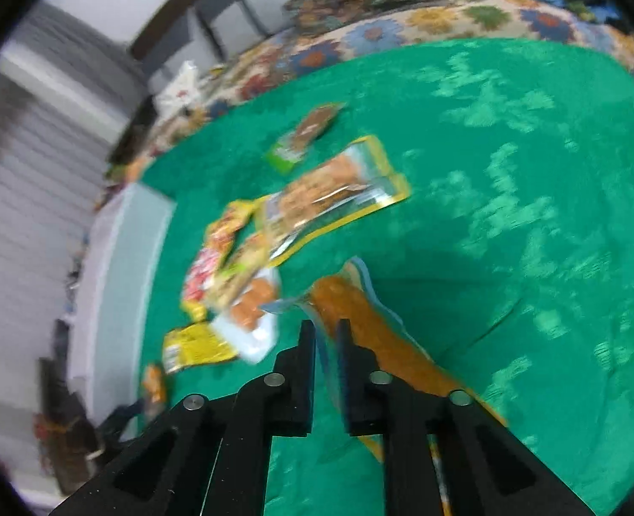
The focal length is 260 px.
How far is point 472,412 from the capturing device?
55 mm

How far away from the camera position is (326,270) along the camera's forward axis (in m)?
0.211

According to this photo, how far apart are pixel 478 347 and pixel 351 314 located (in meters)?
0.085

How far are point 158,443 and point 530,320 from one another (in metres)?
0.191

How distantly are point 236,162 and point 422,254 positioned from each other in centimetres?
29.3

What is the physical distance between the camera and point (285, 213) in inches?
9.60

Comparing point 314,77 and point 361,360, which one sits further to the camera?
point 314,77

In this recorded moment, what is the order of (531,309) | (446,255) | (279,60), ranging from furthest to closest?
(279,60)
(446,255)
(531,309)

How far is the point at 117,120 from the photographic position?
49.51 inches

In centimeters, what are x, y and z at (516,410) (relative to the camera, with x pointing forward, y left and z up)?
(10.5, -12.2, -9.3)

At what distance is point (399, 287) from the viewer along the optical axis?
17.6 centimetres

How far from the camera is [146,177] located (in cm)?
63.1

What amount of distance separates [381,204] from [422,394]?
0.162 m

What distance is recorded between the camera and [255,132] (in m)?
0.356

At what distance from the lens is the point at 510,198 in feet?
0.493

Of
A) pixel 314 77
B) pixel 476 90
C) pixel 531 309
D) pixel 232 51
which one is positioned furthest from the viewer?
pixel 232 51

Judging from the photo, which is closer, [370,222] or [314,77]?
[370,222]

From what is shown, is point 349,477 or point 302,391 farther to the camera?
point 349,477

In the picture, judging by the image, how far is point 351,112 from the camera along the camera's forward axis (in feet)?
0.866

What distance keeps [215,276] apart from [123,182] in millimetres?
1216

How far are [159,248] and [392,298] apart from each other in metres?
0.394

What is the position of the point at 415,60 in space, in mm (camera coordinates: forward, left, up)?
(249, -126, 256)

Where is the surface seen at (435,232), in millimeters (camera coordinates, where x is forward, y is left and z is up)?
(175, -85, 19)
